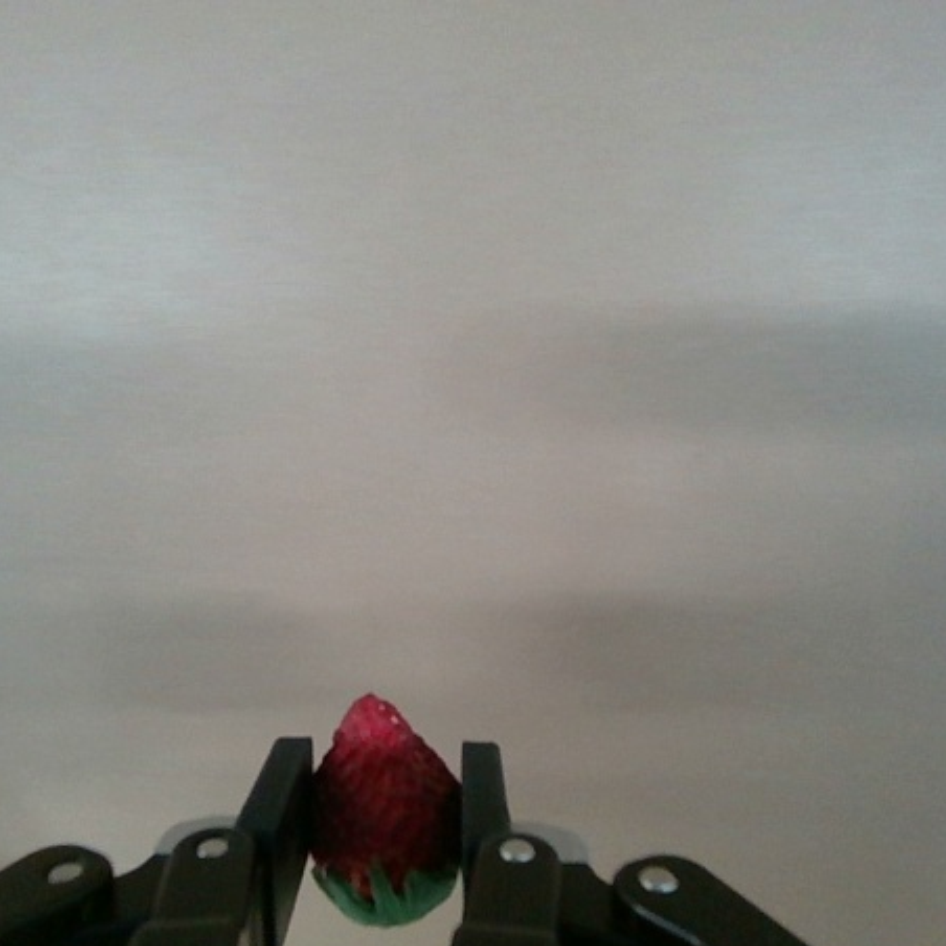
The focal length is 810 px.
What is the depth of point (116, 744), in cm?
26.8
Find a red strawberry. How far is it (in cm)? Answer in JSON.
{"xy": [386, 808], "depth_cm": 14.0}
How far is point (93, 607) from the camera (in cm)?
25.6
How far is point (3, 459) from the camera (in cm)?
24.5
